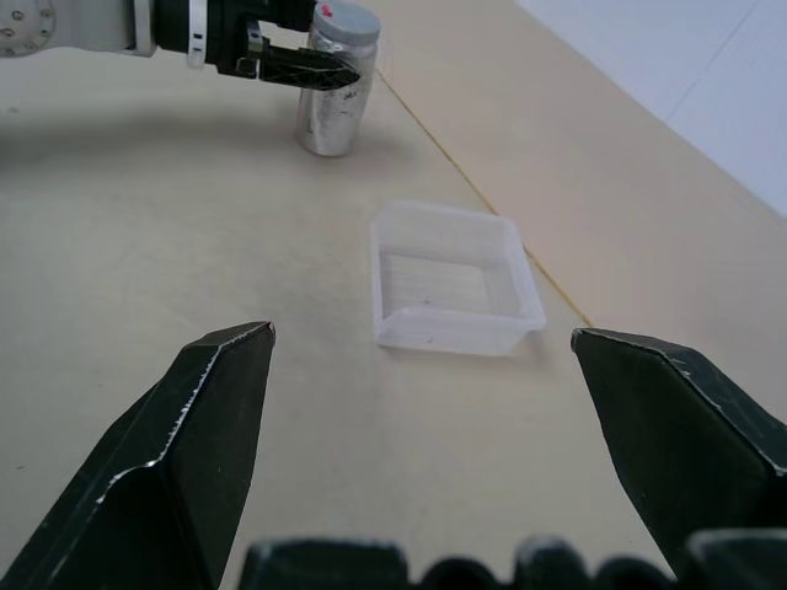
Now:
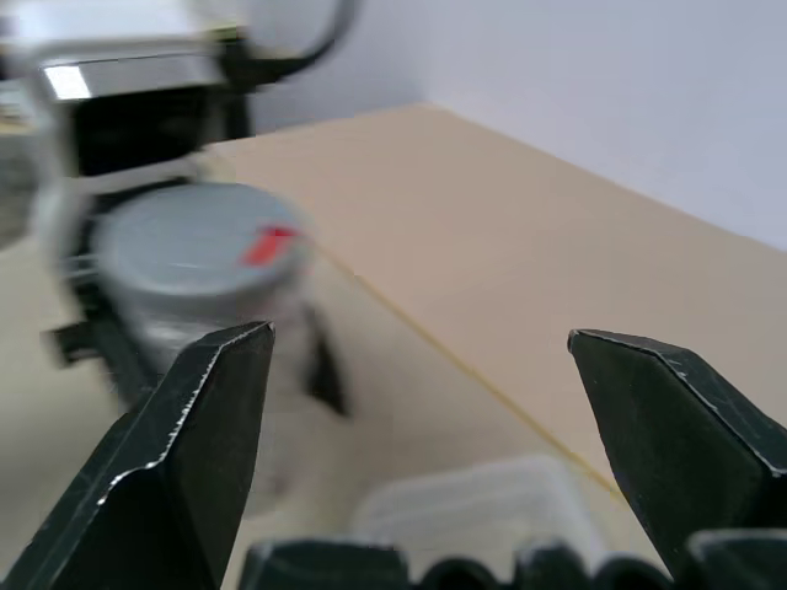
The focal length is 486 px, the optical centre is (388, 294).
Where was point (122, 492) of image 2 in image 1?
on the gripper
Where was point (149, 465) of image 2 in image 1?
on the gripper
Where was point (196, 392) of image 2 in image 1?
on the gripper
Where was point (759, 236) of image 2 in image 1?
[738, 170]
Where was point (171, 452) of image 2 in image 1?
on the gripper
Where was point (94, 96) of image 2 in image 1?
out of view
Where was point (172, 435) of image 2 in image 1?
on the gripper
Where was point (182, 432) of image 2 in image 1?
on the gripper
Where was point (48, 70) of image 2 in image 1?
out of view
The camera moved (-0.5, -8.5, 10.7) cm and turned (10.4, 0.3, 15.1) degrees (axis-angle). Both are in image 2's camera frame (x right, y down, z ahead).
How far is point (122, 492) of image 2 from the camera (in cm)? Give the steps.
In image 1: it moves with the camera, so can't triangulate
Depth ≈ 5.6 cm
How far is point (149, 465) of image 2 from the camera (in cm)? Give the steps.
In image 1: it moves with the camera, so can't triangulate
Depth ≈ 5.7 cm
